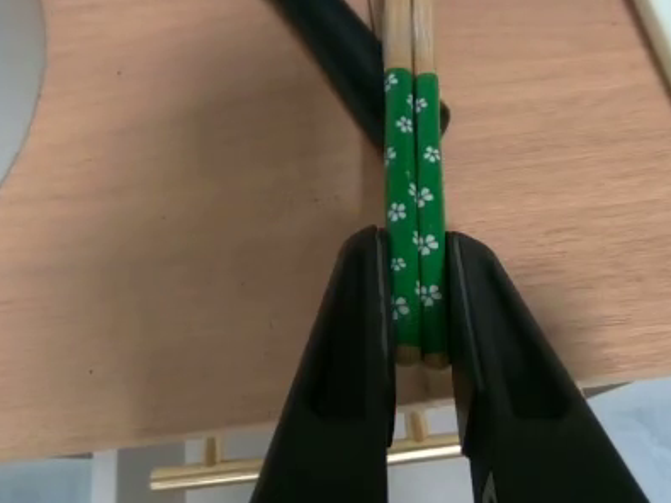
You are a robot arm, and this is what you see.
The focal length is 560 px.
Distance between the spot at (186, 63) and the spot at (637, 179) please
Give it in centimeters. Round it. Answer in a sentence.
Answer: Between the spot at (186, 63) and the spot at (637, 179), the distance is 13 cm.
When you look at this photo, can you tell me which of the two, the spot at (186, 63) or the spot at (36, 452), is positioned farther away from the camera that took it? Answer in a sentence.
Answer: Of the pair the spot at (186, 63) and the spot at (36, 452), the one farther out is the spot at (186, 63).
Let me know the depth of the spot at (585, 223). Give it in centimeters. Round it. Answer in a sentence.
Answer: The spot at (585, 223) lies at roughly 14 cm from the camera.
Tell me: the spot at (537, 7) or the spot at (413, 87), which is nearer the camera? Answer in a sentence.
Answer: Looking at the spot at (537, 7) and the spot at (413, 87), what sits nearer the lens is the spot at (413, 87).
Could you estimate how far the spot at (73, 180) is from the camera? Give it in centimeters. Round it. Answer in a sentence.
Answer: The spot at (73, 180) is at a depth of 16 cm.
